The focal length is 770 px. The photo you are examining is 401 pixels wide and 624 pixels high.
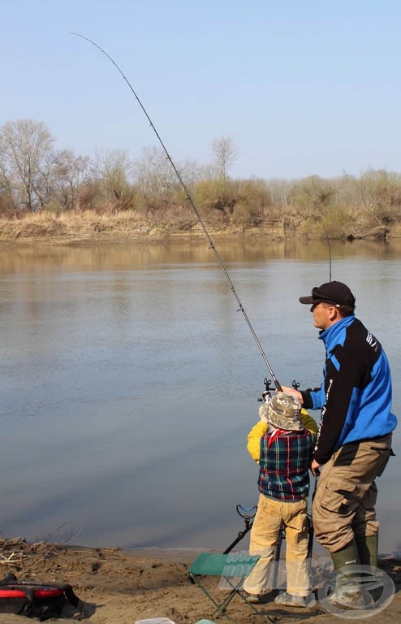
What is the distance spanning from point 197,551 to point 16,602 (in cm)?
150

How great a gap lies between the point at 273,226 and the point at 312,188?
1882 cm

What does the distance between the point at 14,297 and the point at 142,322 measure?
14.9 ft

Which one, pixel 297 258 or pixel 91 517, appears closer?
pixel 91 517

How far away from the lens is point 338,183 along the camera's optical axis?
27984mm

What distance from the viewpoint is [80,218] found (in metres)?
40.3

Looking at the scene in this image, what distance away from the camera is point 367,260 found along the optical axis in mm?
23906

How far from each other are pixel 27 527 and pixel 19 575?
1.03 m

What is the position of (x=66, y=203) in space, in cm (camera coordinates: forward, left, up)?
(5031, 873, 709)

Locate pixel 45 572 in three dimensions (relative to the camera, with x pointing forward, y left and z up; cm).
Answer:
(392, 79, -133)

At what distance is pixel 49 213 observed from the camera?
136 ft

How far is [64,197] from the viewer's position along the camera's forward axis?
5084cm

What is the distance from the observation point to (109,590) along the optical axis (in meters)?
3.71

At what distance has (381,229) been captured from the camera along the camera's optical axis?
38.1 metres

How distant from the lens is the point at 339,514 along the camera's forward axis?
333 cm

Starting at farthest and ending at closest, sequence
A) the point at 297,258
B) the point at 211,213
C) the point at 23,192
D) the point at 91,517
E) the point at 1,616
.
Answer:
the point at 23,192 → the point at 211,213 → the point at 297,258 → the point at 91,517 → the point at 1,616

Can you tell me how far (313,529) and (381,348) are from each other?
88 cm

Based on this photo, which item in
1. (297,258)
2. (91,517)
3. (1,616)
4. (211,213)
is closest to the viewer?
(1,616)

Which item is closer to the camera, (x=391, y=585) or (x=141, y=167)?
(x=391, y=585)

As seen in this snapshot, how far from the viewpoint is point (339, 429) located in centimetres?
326

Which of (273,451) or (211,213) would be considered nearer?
(273,451)

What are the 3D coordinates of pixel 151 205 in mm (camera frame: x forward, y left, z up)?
(43562, 2781, 5998)

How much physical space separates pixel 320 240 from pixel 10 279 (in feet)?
63.8
